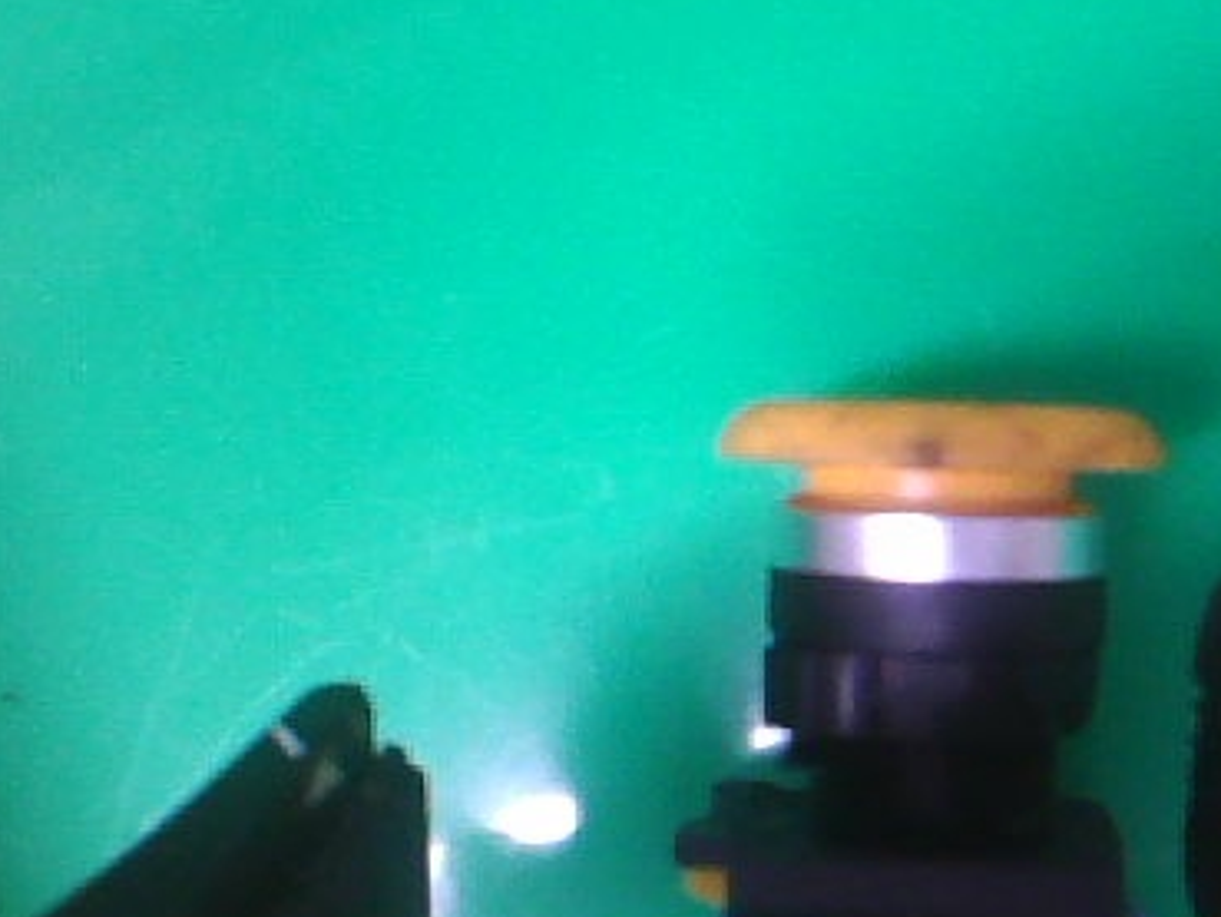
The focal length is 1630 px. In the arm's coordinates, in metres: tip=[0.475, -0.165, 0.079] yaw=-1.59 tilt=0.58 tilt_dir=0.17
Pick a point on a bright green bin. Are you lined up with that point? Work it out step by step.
Bright green bin: pixel (345, 61)
Where the gripper would land: (805, 793)
Offset right in the picture ≈ -0.047 m
Offset up in the picture ≈ 0.069 m
Picture right, in the arm's axes = (cos(yaw), sin(yaw)) = (cos(-1.59), sin(-1.59)) = (-0.019, -1.000)
Picture up, in the arm's axes = (-sin(yaw), cos(yaw)) = (1.000, -0.019)
Move = offset right × picture right + offset up × picture up = -0.047 × (-0.019, -1.000) + 0.069 × (1.000, -0.019) = (0.070, 0.046) m
Goal = tip + move = (0.475, -0.165) + (0.070, 0.046) = (0.545, -0.119) m
Length of the move = √(0.070² + 0.046²) = 0.084 m
Lined up (within 0.02 m)? 0.084 ≥ 0.02, so no
